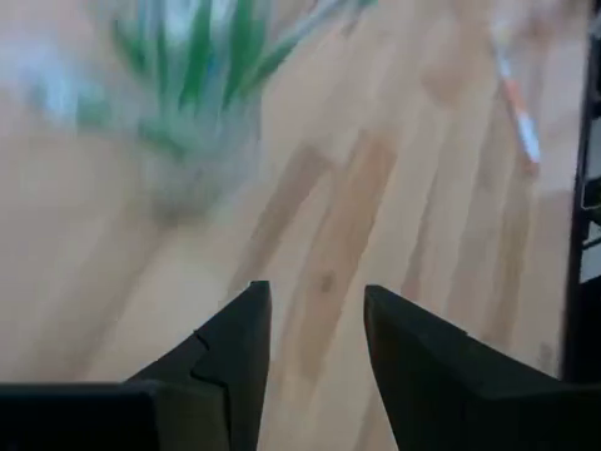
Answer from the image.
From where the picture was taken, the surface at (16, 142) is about 235mm away.
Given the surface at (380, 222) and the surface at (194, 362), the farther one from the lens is the surface at (380, 222).
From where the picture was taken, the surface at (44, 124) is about 243mm away.
